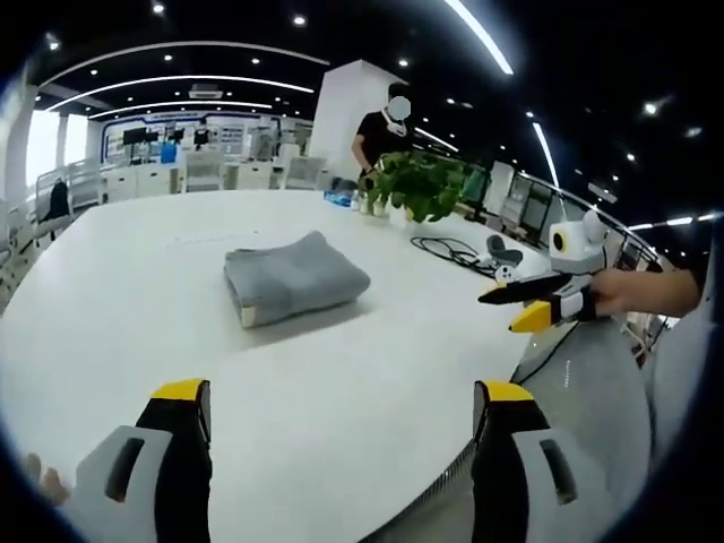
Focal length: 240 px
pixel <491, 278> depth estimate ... 627 mm.
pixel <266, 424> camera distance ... 174 mm.
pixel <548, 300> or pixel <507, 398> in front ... Pixel <507, 398>.
